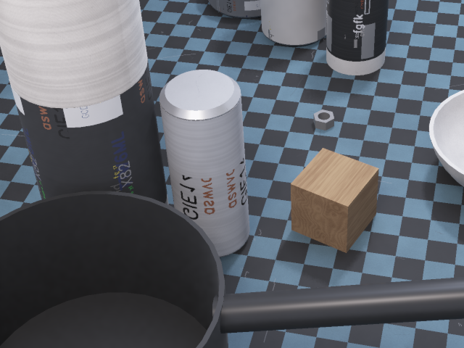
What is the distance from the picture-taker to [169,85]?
0.591 m

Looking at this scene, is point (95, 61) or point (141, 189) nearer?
point (95, 61)

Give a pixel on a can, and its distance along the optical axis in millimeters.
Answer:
(207, 154), 587 millimeters

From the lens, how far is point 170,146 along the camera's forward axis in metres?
0.597

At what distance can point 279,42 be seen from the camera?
2.797ft

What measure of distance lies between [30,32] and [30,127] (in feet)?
0.255

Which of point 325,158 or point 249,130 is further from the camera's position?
point 249,130

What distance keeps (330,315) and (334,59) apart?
379 millimetres

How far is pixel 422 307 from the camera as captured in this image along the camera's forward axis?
1.545 ft

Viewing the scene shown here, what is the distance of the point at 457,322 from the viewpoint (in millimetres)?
599

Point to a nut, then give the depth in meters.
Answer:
[323, 119], 0.756 meters

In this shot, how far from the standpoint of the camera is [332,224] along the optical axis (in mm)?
643

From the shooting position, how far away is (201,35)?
0.879m

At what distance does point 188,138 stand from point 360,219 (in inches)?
5.98

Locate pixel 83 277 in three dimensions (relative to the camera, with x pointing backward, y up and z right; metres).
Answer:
(-0.620, -0.071, -0.102)

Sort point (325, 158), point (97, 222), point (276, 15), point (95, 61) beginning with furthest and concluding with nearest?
point (276, 15)
point (325, 158)
point (97, 222)
point (95, 61)

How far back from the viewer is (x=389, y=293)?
47.7 centimetres

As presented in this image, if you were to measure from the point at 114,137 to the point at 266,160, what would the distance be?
0.647 feet

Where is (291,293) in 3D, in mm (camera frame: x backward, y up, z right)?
(-494, -65, 32)
